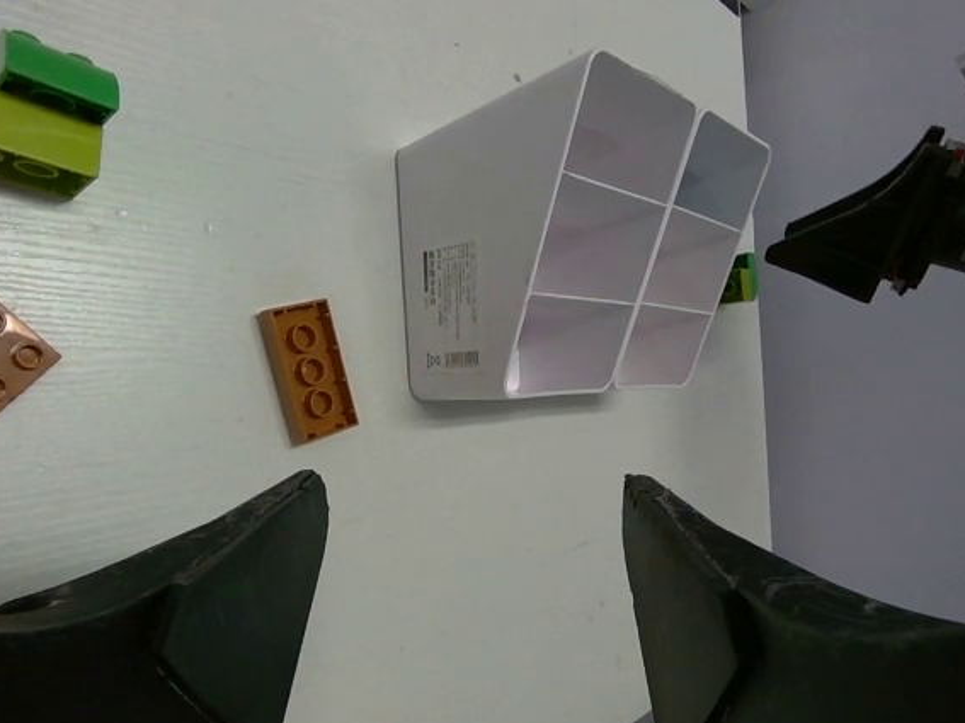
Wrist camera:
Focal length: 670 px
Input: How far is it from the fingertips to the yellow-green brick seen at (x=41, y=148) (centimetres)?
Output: approx 19.3 cm
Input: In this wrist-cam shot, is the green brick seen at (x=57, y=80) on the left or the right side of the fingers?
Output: From what I can see, left.
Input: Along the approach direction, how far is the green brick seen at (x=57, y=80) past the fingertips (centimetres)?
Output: The green brick seen at (x=57, y=80) is 13.4 cm ahead.
